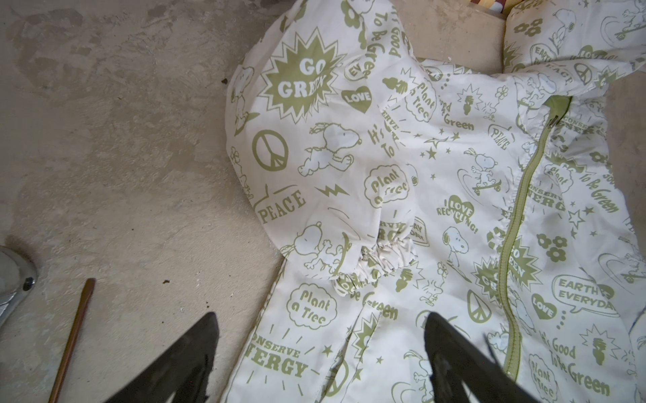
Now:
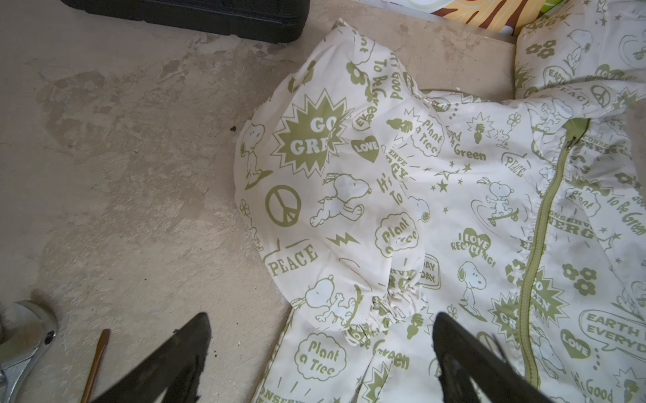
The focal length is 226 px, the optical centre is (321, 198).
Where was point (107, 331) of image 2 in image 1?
[92, 281]
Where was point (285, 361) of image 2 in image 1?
[277, 309]
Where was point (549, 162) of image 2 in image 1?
[532, 137]
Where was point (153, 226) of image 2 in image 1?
[140, 176]
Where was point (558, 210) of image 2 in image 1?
[537, 184]
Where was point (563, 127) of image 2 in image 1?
[546, 104]
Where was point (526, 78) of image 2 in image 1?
[513, 55]
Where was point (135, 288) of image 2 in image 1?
[122, 238]
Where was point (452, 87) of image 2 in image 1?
[444, 57]
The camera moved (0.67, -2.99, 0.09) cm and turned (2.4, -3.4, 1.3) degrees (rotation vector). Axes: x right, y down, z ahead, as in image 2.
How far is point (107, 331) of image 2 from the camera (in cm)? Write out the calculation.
Match in image 1: (92, 281)
Lens distortion: small, but non-square pixels can throw off triangulation
Depth by eye ~ 18.3 cm
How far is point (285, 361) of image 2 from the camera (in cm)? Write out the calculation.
Match in image 1: (277, 309)
Lens distortion: small, but non-square pixels can throw off triangulation
Depth by eye ~ 20.0 cm
